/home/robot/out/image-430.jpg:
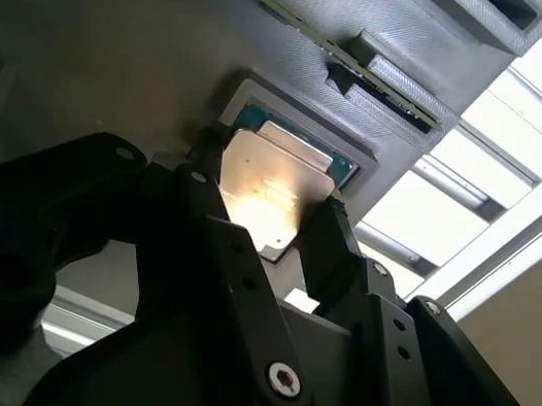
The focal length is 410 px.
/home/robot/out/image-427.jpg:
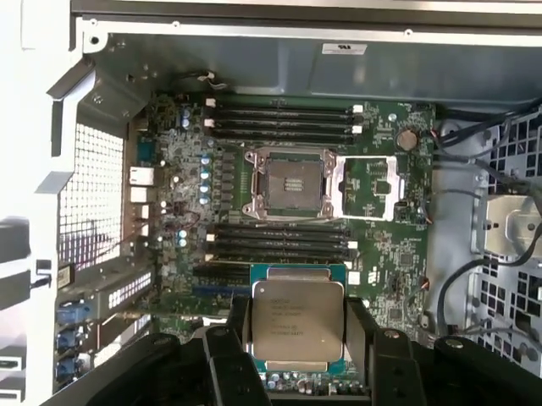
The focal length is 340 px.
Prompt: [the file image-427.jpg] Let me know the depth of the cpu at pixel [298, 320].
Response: 6.2 inches

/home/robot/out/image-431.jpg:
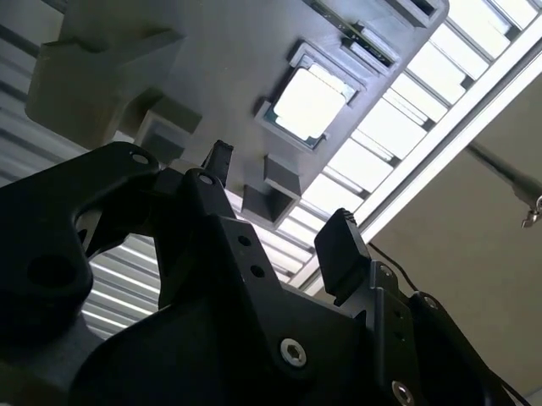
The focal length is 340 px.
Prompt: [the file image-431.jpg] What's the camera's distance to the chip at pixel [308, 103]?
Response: 9.5 inches

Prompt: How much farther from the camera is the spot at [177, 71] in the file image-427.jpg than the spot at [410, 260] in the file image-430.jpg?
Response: 3.7 inches

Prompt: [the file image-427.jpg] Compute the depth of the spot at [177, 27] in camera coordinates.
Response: 7.9 inches

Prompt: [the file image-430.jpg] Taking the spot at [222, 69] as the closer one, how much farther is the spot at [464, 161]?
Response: 1.3 inches

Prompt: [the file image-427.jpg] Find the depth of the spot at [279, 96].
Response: 13.8 inches

